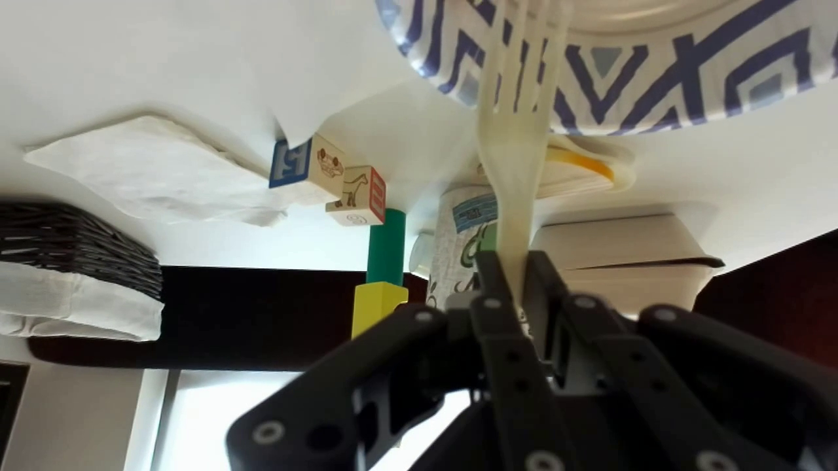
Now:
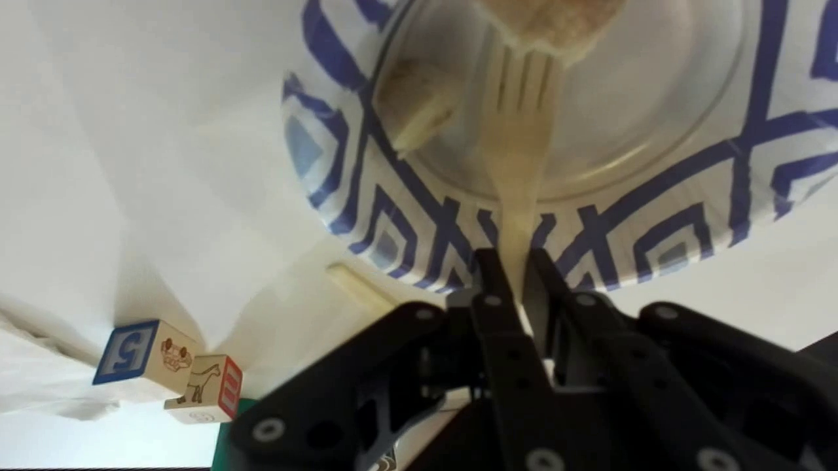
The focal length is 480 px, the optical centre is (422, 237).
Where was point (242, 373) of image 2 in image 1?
[385, 184]
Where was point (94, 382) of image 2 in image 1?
[270, 186]
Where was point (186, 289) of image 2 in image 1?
[332, 98]
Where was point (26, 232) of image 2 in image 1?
[195, 47]
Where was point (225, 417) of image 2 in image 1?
[376, 219]
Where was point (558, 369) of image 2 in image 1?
on the gripper
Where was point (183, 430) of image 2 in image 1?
[342, 232]
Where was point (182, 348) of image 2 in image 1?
[334, 158]
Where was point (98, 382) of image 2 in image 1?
[272, 186]
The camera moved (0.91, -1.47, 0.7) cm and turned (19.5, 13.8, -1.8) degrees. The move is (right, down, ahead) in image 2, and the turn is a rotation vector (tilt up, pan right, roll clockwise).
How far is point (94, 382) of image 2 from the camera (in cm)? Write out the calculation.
Match in image 1: (270, 186)
Lens distortion: small
With the camera's turn undone = (270, 186) rotated by (-19.5, -13.8, 1.8) degrees = (122, 349)
Disparity in y = 349 - 382 = -33 px
Pixels from centre = 349 - 237 = 112 px
Depth = (focal length * move down - pixels from centre * move ahead) / disparity = (480 * (-1.47) - 112 * 0.7) / (-33) = (-705.6 - 78.4) / (-33) = -784 / (-33) = 23.8 cm
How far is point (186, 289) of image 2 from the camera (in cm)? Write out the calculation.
Match in image 1: (332, 98)
Lens distortion: small
With the camera's turn undone = (332, 98) rotated by (-19.5, -13.8, 1.8) degrees = (212, 257)
Disparity in y = 257 - 289 = -32 px
Pixels from centre = 257 - 237 = 20 px
Depth = (focal length * move down - pixels from centre * move ahead) / disparity = (480 * (-1.47) - 20 * 0.7) / (-32) = (-705.6 - 14) / (-32) = -719.6 / (-32) = 22.5 cm
